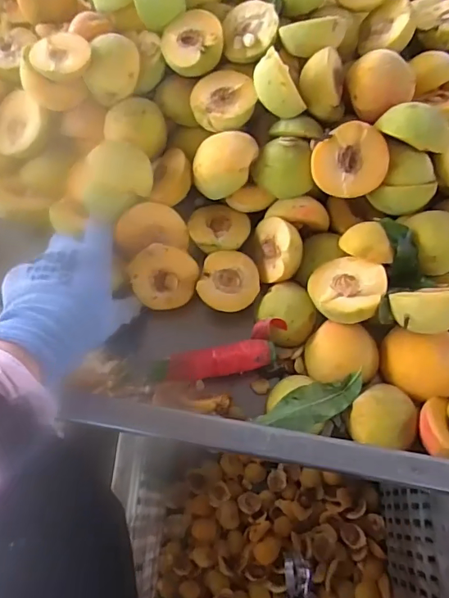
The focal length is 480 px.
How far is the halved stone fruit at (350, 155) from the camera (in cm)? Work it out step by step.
Edges: (310, 159), (389, 159)
Physical span ≈ 6.9 cm
Span in the image = 389 − 310 = 79 px
Distance from the camera = focal length × physical span ÷ span in the image = 480 × 6.9 ÷ 79 = 41.9 cm
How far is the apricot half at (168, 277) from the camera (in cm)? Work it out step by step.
Edges: (128, 272), (199, 272)
Physical span ≈ 6.5 cm
Span in the image = 199 − 128 = 71 px
Distance from the camera = focal length × physical span ÷ span in the image = 480 × 6.5 ÷ 71 = 43.9 cm
